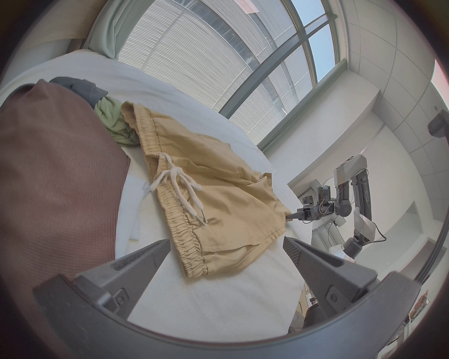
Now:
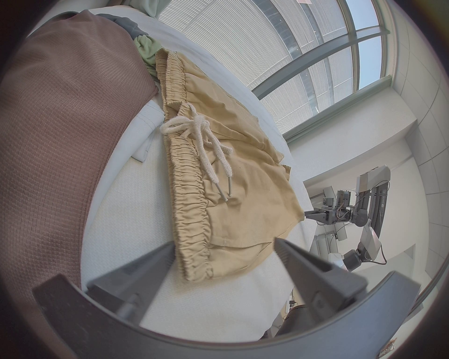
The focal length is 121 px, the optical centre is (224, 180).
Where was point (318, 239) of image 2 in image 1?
[319, 232]
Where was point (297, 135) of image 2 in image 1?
[271, 141]
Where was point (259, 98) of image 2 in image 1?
[228, 117]
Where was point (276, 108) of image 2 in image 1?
[246, 120]
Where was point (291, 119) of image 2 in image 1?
[262, 127]
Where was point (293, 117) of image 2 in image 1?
[264, 125]
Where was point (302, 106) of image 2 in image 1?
[270, 113]
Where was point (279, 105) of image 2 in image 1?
[248, 117]
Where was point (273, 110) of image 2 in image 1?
[244, 123]
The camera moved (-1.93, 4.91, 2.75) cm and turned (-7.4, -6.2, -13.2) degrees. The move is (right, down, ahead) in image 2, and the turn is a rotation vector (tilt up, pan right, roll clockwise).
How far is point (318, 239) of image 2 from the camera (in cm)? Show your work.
In image 1: (319, 232)
Lens distortion: too large to triangulate
Depth by eye ~ 169.3 cm
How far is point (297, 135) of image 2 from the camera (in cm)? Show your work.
In image 1: (271, 141)
Lens distortion: too large to triangulate
Depth by eye ~ 180.0 cm
